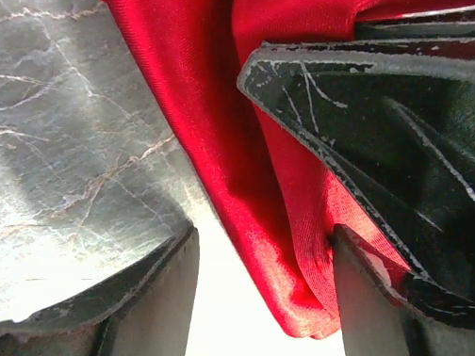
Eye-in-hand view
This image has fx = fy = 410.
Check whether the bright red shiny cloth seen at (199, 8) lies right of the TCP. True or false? false
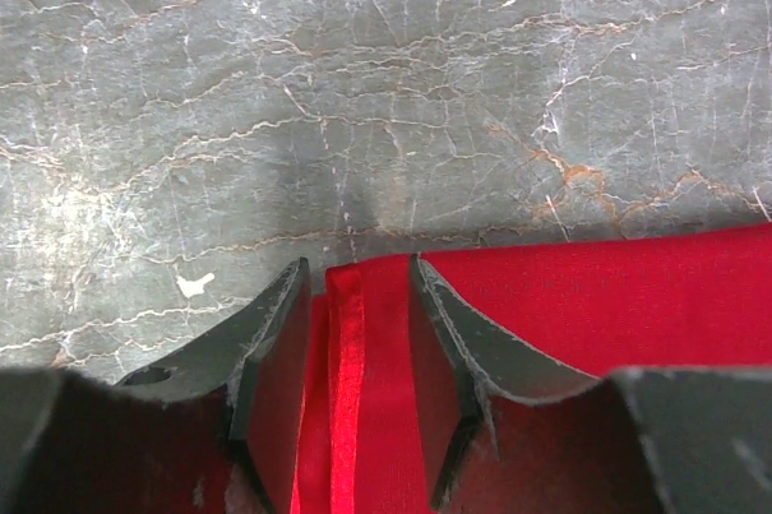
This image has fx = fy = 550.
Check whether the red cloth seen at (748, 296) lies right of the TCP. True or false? true
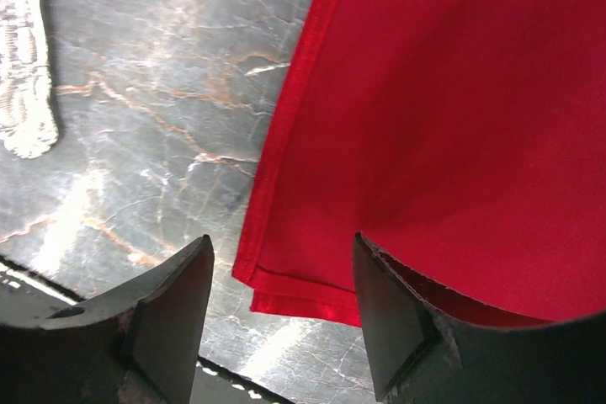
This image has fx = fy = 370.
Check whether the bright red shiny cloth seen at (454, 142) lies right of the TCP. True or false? true
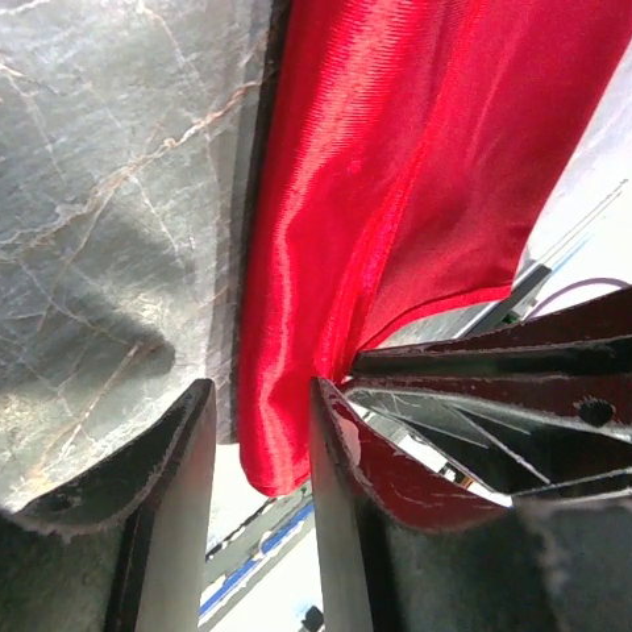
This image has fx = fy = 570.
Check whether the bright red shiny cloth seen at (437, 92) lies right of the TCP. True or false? true
